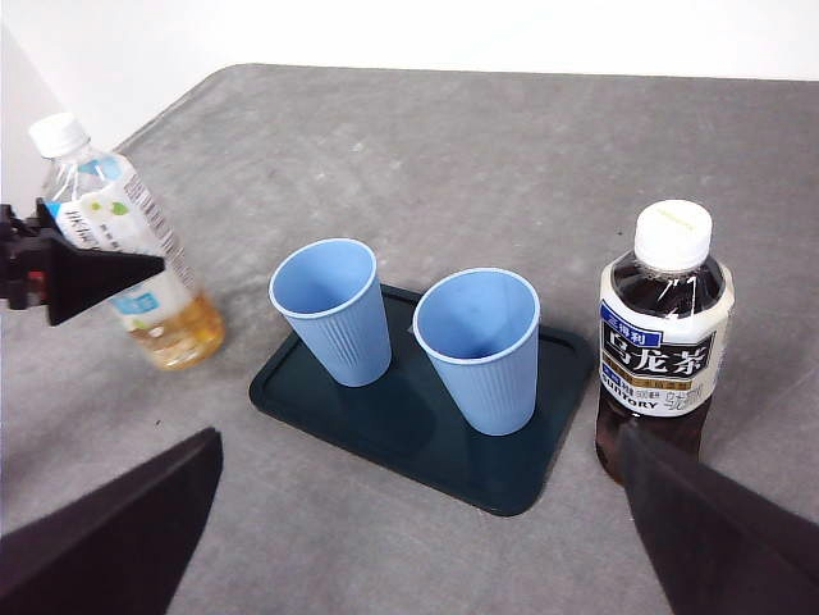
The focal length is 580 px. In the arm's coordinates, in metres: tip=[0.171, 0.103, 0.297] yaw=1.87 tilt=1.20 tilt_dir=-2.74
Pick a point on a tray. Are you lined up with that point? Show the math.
Tray: pixel (512, 481)
Going straight down, the gripper lands: below the image
Offset right in the image ≈ -0.004 m
Offset up in the image ≈ 0.139 m
Image right, in the arm's axes = (cos(yaw), sin(yaw)) = (cos(1.87), sin(1.87)) = (-0.295, 0.956)
Image up, in the arm's axes = (-sin(yaw), cos(yaw)) = (-0.956, -0.295)
Move = offset right × image right + offset up × image up = -0.004 × (-0.295, 0.956) + 0.139 × (-0.956, -0.295) = (-0.132, -0.045) m
Target = tip + move = (0.171, 0.103) + (-0.132, -0.045) = (0.039, 0.058) m
Length of the move = √((-0.132)² + (-0.045)²) = 0.139 m
Lined up (within 0.02 m)? 0.139 ≥ 0.02, so no
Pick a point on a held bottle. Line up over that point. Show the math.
Held bottle: pixel (164, 300)
Going straight down, the gripper lands: below the image
Offset right in the image ≈ -0.254 m
Offset up in the image ≈ 0.274 m
Image right, in the arm's axes = (cos(yaw), sin(yaw)) = (cos(1.87), sin(1.87)) = (-0.295, 0.956)
Image up, in the arm's axes = (-sin(yaw), cos(yaw)) = (-0.956, -0.295)
Move = offset right × image right + offset up × image up = -0.254 × (-0.295, 0.956) + 0.274 × (-0.956, -0.295) = (-0.187, -0.324) m
Target = tip + move = (0.171, 0.103) + (-0.187, -0.324) = (-0.016, -0.221) m
Length of the move = √((-0.187)² + (-0.324)²) = 0.374 m
Lined up before moving (within 0.02 m)? 0.374 ≥ 0.02, so no
